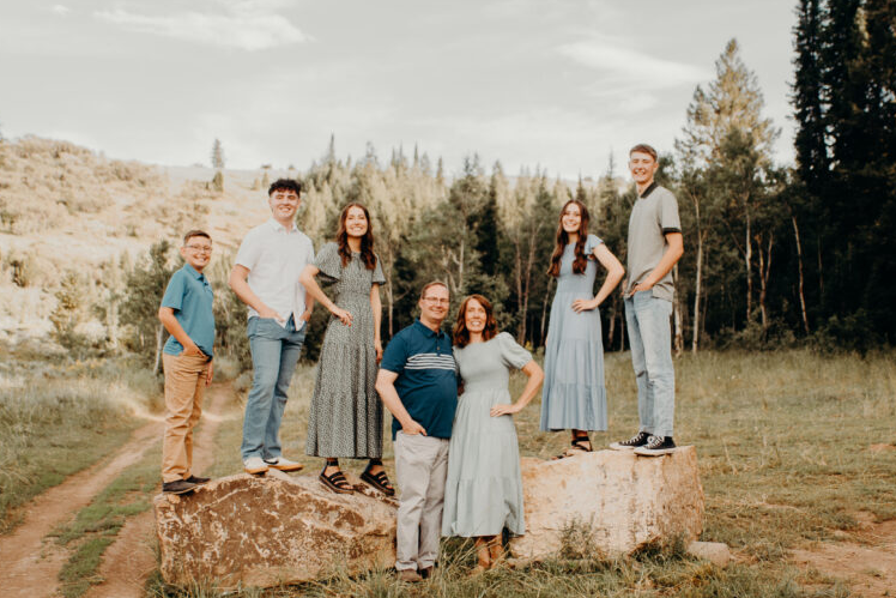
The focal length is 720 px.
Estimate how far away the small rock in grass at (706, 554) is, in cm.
610.4
